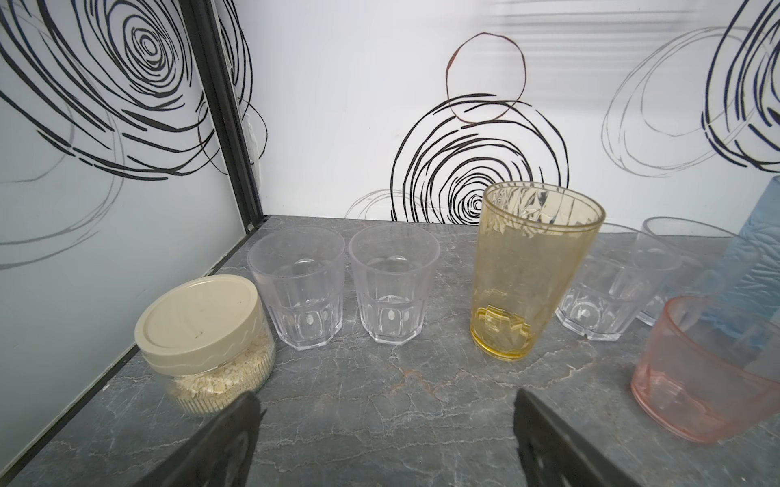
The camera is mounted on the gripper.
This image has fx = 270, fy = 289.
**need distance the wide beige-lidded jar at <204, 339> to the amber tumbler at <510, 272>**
I'd say 22.3 cm.

